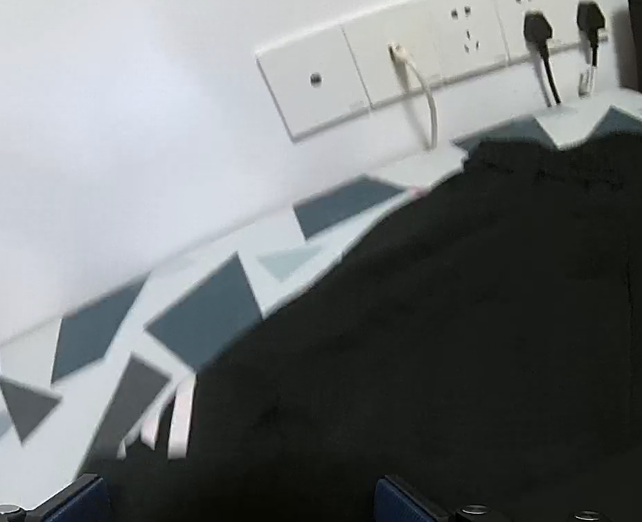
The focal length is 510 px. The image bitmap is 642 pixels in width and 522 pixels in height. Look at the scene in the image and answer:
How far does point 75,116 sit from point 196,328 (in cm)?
22.3

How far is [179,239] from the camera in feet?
1.63

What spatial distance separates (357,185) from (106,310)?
0.901 ft

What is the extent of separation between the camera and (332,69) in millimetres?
445

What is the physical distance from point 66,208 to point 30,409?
0.19m

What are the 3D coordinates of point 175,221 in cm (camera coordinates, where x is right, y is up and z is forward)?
(-13.8, 4.0, 48.7)

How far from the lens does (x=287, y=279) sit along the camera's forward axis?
0.42 metres

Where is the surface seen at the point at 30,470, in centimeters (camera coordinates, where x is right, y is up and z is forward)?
(-22.3, -15.6, 33.1)

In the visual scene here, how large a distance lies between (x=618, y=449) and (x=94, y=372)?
15.37 inches

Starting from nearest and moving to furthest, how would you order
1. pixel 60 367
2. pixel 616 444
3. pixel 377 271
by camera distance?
pixel 616 444, pixel 377 271, pixel 60 367

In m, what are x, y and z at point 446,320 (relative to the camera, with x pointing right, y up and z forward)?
(0.069, -0.031, 0.279)

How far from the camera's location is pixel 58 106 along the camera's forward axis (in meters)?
0.41

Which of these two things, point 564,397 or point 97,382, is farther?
point 97,382

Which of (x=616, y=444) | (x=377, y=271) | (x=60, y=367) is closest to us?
(x=616, y=444)

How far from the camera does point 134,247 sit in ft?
1.61

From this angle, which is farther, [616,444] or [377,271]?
[377,271]

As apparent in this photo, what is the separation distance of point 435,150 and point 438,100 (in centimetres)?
5.1

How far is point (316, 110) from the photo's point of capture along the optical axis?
46.0cm

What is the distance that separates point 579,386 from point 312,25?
1.159ft

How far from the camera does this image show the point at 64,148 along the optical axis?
0.43m

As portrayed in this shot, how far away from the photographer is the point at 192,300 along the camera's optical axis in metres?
0.44

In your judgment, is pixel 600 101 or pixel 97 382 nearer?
pixel 97 382

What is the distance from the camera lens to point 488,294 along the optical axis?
0.28m
